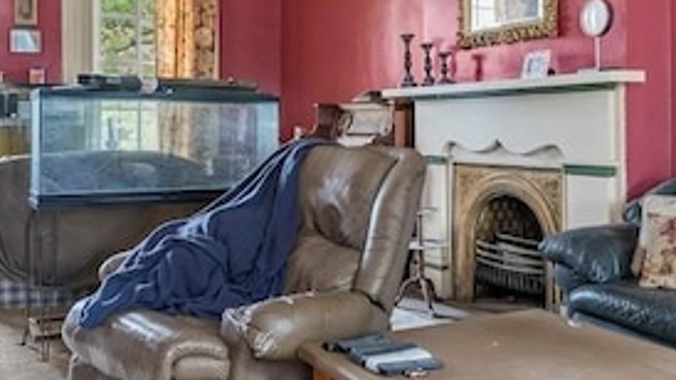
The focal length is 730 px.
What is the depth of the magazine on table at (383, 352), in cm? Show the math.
Edges: (330, 352), (432, 352)
Actual span ≈ 24.7 cm
Span in the image = 432 - 330 = 102 px
Depth = focal length · actual span / span in the image = 730 · 24.7 / 102 = 176.8 cm
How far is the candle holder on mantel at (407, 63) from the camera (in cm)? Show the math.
Edges: (407, 32), (407, 87)
Actual span ≈ 35.3 cm
Span in the image = 87 - 32 = 55 px
Depth = focal length · actual span / span in the image = 730 · 35.3 / 55 = 468.5 cm
